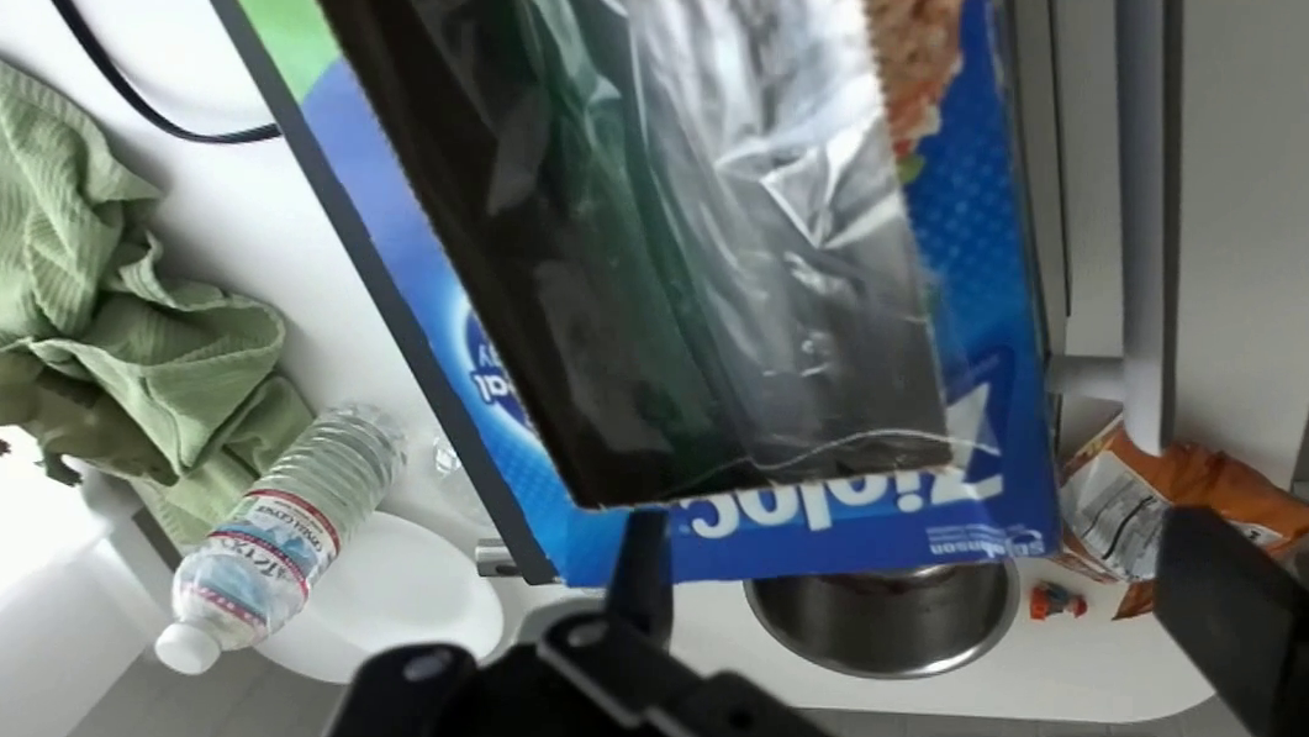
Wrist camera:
The longest measurement of the bottle near (258, 563) is around 7.7 in.
